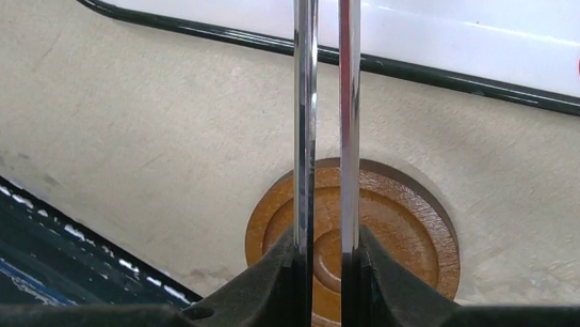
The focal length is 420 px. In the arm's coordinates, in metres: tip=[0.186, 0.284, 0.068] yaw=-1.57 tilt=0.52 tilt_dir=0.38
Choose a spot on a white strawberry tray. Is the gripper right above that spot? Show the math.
White strawberry tray: pixel (501, 3)
Going straight down, the gripper lands at: (353, 174)
Gap right in the image ≈ 0.056 m
Gap up in the image ≈ 0.075 m
Image right, in the arm's axes = (cos(yaw), sin(yaw)) = (cos(-1.57), sin(-1.57)) = (0.001, -1.000)
Image up, in the arm's axes = (-sin(yaw), cos(yaw)) = (1.000, 0.001)
Move = gap right × image right + gap up × image up = 0.056 × (0.001, -1.000) + 0.075 × (1.000, 0.001) = (0.075, -0.056) m
New position = tip + move = (0.186, 0.284) + (0.075, -0.056) = (0.261, 0.228) m
Distance to move = √(0.075² + (-0.056)²) = 0.094 m
Lined up (within 0.02 m)? 0.094 ≥ 0.02, so no
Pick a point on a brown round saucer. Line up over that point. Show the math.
Brown round saucer: pixel (404, 217)
Going straight down, the gripper lands at: (353, 174)
Gap right in the image ≈ 0.026 m
Gap up in the image ≈ -0.016 m
Image right, in the arm's axes = (cos(yaw), sin(yaw)) = (cos(-1.57), sin(-1.57)) = (0.001, -1.000)
Image up, in the arm's axes = (-sin(yaw), cos(yaw)) = (1.000, 0.001)
Move = gap right × image right + gap up × image up = 0.026 × (0.001, -1.000) + (-0.016) × (1.000, 0.001) = (-0.016, -0.026) m
New position = tip + move = (0.186, 0.284) + (-0.016, -0.026) = (0.170, 0.258) m
Distance to move = √((-0.016)² + (-0.026)²) = 0.031 m
Lined up already (within 0.02 m)? 0.031 ≥ 0.02, so no
